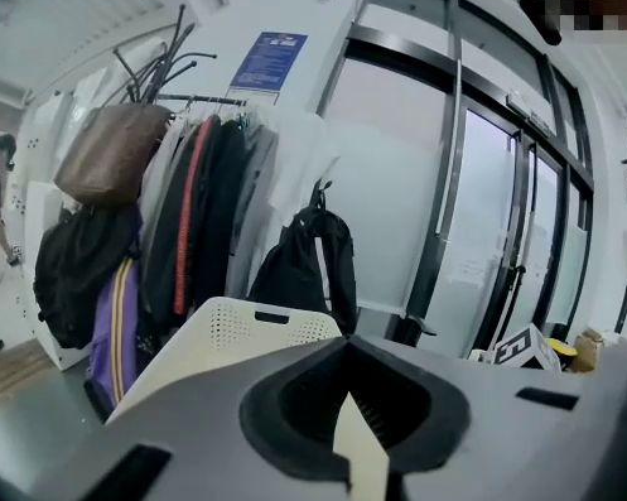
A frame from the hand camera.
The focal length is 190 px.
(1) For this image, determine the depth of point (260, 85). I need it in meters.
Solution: Close to 0.779m.
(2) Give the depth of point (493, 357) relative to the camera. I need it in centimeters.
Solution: Somewhere near 14.6cm.
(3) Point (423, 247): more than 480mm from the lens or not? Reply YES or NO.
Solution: YES
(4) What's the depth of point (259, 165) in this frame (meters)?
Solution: About 0.575m.
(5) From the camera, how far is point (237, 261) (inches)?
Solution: Roughly 21.8in from the viewpoint.
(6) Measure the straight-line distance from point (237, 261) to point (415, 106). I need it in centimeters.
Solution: approx 153.1cm
